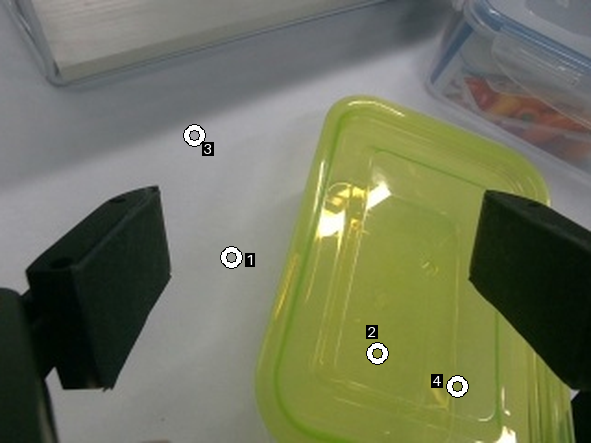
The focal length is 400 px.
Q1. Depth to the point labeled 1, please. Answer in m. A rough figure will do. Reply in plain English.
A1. From the look of it, the point labeled 1 is 0.19m from the camera.

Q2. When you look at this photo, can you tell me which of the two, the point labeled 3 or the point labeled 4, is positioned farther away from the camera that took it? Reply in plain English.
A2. Out of the point labeled 3 and the point labeled 4, the one further from the camera is the point labeled 3.

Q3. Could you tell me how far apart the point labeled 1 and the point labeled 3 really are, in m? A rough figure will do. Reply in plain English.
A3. The actual distance between the point labeled 1 and the point labeled 3 is close to 0.07m.

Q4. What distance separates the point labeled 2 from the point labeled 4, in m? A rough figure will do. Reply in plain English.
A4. The 3D distance between the point labeled 2 and the point labeled 4 comes to 0.04m.

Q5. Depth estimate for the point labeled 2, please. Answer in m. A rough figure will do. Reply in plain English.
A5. Along the camera's viewing axis, the point labeled 2 is 0.18m out.

